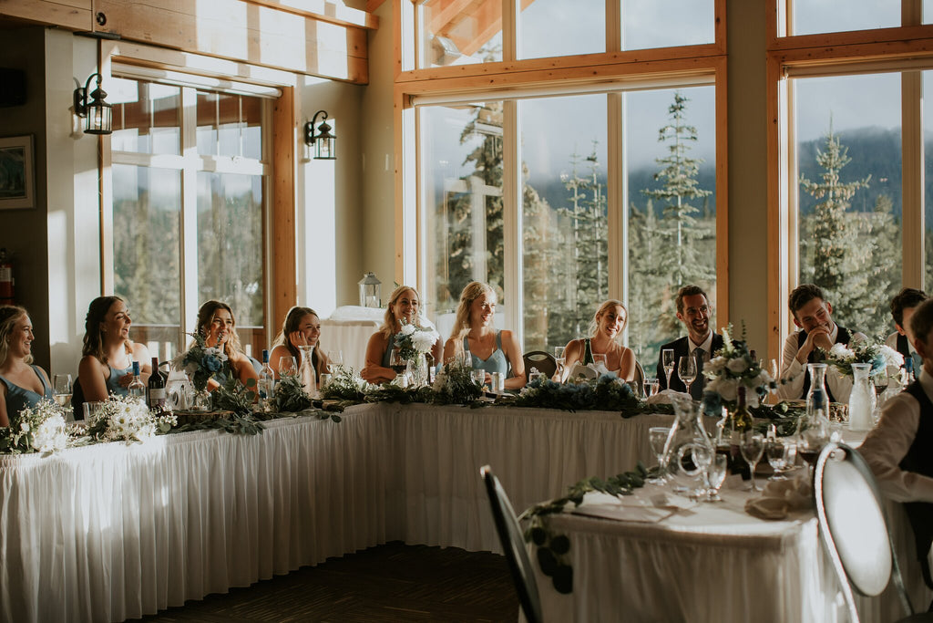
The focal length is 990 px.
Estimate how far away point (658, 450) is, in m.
2.979
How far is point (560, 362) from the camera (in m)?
5.676
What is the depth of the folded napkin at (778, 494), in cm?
286.5
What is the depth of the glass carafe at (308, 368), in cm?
590.6
